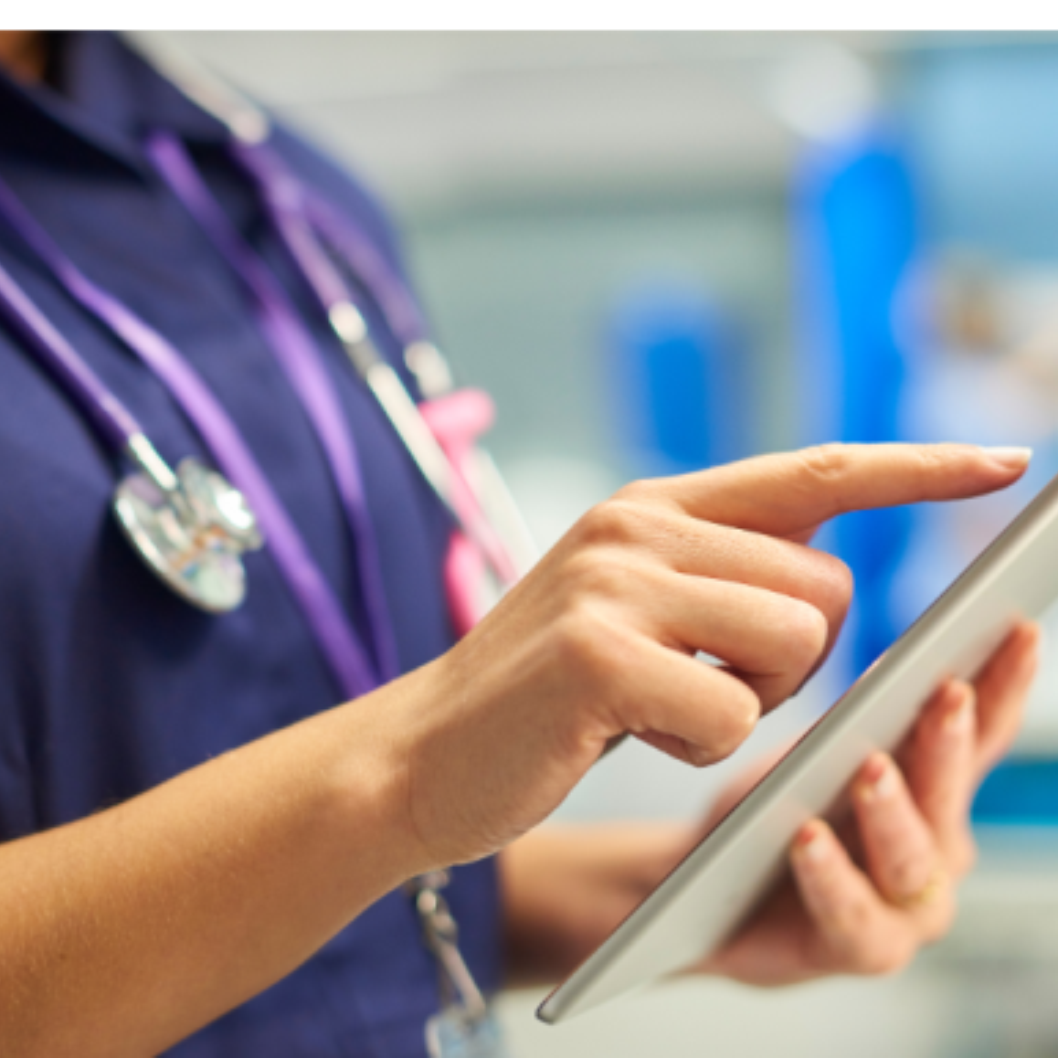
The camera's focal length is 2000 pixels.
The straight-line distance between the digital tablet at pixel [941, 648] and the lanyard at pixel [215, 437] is 215 mm.
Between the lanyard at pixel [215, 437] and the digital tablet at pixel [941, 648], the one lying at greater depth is the lanyard.
